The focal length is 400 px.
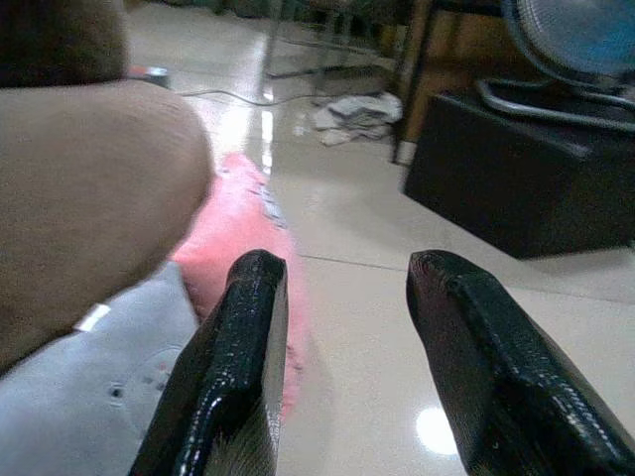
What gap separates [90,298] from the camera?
37.0 cm

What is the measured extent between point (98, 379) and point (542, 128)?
0.880 m

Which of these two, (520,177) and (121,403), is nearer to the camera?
(121,403)

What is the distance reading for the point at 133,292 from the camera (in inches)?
13.52

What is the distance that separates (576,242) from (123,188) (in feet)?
3.134

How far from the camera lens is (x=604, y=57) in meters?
0.799

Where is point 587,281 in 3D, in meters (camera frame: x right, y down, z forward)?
(0.604, 0.105, 0.894)

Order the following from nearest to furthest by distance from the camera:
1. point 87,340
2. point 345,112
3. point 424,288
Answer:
point 424,288
point 87,340
point 345,112

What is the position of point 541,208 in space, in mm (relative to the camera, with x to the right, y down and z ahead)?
(473, -54, 847)

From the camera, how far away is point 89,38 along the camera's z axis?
2.154 ft

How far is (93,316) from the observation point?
1.061 ft

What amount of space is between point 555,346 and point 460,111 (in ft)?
3.009

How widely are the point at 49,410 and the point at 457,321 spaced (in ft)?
1.028

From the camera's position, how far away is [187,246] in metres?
0.408

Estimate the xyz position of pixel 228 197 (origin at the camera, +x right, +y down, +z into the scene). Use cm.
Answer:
(-10.7, -4.4, 48.5)

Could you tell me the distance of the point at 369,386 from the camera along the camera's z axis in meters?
0.669

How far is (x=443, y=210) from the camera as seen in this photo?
102.1cm

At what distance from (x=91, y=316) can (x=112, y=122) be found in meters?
0.297

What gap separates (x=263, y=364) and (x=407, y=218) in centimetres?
97.6

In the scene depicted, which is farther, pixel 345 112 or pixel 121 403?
pixel 345 112

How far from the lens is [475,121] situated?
87.3cm

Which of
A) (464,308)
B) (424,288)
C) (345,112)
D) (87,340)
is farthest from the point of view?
(345,112)

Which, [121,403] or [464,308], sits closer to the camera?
[464,308]
